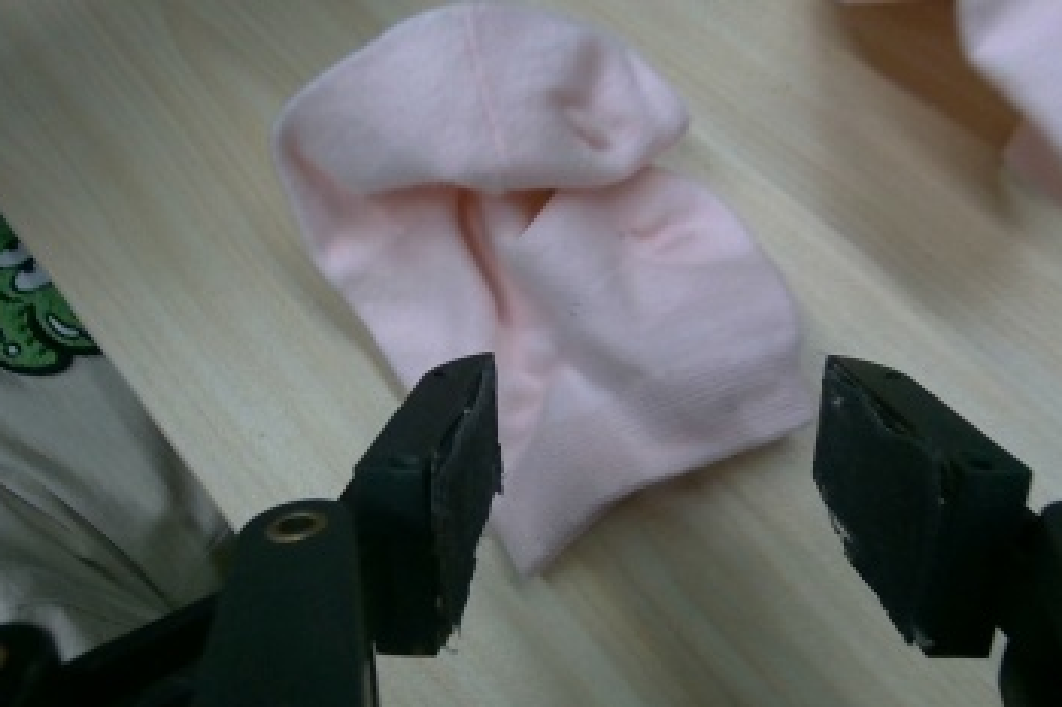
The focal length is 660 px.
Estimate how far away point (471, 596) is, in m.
0.13
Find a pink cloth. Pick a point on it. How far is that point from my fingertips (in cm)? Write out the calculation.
Where the fingertips would meet: pixel (654, 402), depth ≈ 11.2 cm
Pink cloth: pixel (508, 241), depth ≈ 14.0 cm
Forward = object depth - fingertip depth = 14.0 - 11.2 = 2.8 cm
Right of the fingertips ≈ -2.9 cm
Down from the fingertips ≈ -3.2 cm
Total distance = √(forward² + right² + down²) = √(2.8² + (-2.9)² + (-3.2)²) = 5.1 cm
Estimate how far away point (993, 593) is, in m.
0.07
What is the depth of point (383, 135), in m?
0.12
